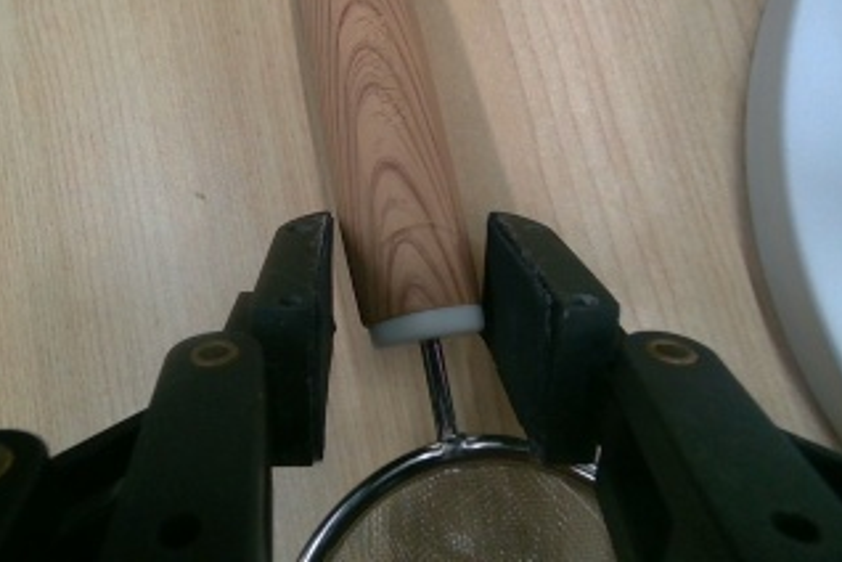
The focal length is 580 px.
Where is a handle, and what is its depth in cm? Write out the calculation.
Position in the image: (379, 115)
Endpoints: (325, 141), (439, 117)
Size in pixels = √((439 − 325)² + (141 − 117)²) = 116 px
Physical size ≈ 2.3 cm
Depth = focal length × physical size ÷ size in pixels = 580 × 2.3 ÷ 116 = 11.5 cm
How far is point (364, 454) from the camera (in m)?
0.12
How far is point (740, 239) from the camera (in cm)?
11.0
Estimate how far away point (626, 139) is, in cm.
11.5
